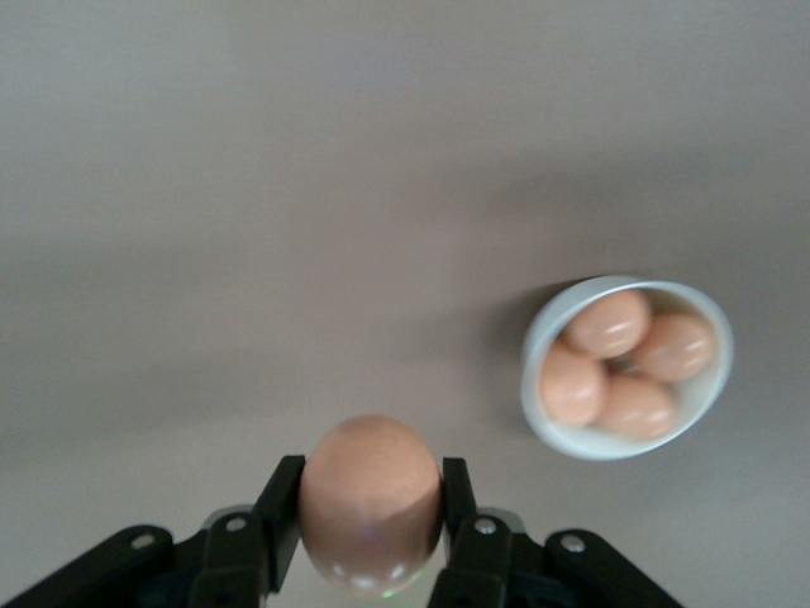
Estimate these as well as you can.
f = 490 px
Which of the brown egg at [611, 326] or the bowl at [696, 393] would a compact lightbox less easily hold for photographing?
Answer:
The bowl.
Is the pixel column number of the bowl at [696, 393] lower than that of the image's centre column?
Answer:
No.
